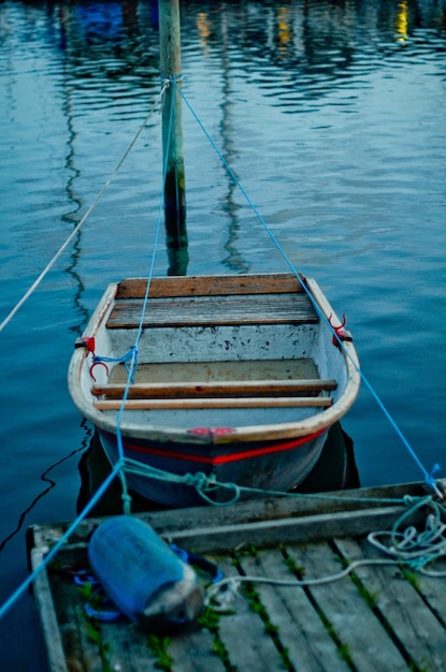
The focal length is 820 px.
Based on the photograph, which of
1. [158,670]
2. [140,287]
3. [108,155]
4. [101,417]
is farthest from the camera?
[108,155]

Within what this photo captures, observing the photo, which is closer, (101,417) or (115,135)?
(101,417)

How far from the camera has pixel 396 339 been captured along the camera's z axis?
10180 mm

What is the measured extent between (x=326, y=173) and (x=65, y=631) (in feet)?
47.4

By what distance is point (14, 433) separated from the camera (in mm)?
8289

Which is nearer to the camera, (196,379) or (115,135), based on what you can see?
(196,379)

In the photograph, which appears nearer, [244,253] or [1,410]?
[1,410]

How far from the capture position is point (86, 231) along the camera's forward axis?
14797mm

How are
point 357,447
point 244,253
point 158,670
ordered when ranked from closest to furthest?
point 158,670 → point 357,447 → point 244,253

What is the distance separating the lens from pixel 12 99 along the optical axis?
89.0 feet

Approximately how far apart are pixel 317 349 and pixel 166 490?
10.2ft

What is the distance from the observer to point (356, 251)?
524 inches

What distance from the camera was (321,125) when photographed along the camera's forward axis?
22.3 metres

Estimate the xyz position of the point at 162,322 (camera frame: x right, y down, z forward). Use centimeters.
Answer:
(-64, -14, 876)

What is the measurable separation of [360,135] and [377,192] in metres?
5.16

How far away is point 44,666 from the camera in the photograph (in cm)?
540

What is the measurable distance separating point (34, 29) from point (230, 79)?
831 inches

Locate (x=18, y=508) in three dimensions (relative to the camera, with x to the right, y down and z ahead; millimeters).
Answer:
(-1775, 1499, 7113)

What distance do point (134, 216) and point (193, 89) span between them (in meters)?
13.4

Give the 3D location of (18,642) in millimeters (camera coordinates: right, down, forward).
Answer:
(-1400, 2104, 5613)

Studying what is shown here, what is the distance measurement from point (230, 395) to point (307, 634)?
304cm

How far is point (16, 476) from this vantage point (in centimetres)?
757

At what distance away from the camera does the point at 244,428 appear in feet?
18.3
